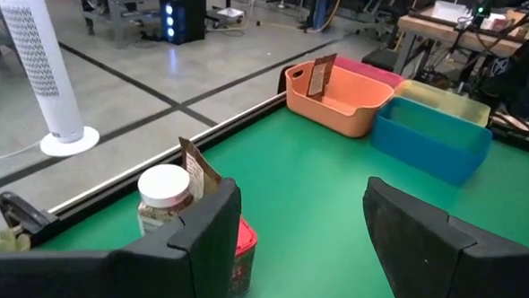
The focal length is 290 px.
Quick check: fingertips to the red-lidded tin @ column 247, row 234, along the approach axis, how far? about 12.5 cm
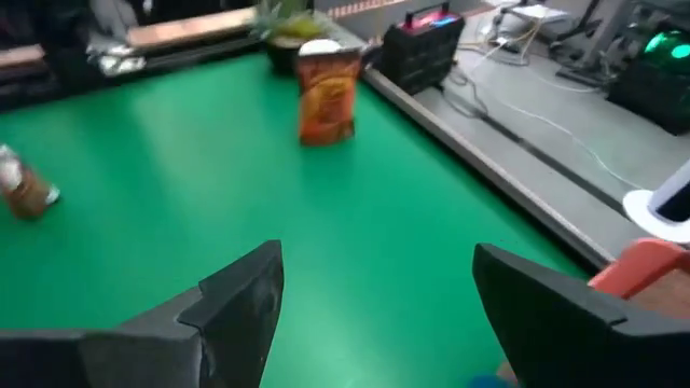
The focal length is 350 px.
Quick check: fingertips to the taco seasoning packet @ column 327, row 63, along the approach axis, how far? about 32.2 cm
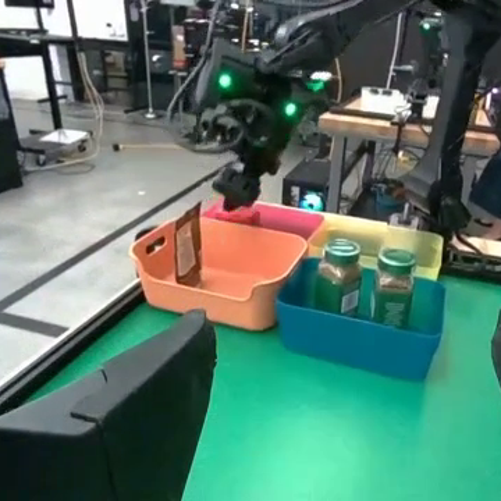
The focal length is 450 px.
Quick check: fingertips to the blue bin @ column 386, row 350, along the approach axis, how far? about 33.8 cm
